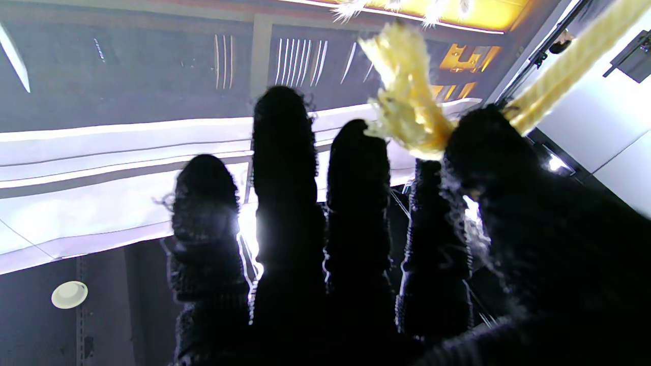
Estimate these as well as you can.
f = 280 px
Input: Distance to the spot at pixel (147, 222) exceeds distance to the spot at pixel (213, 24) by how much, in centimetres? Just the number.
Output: 23.1
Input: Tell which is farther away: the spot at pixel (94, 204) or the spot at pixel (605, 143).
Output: spot at pixel (605, 143)
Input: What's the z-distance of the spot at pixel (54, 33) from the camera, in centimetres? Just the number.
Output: 32.5
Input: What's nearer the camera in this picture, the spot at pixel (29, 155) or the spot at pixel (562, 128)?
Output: spot at pixel (29, 155)
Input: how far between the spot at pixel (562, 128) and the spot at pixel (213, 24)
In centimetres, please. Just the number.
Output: 346.6
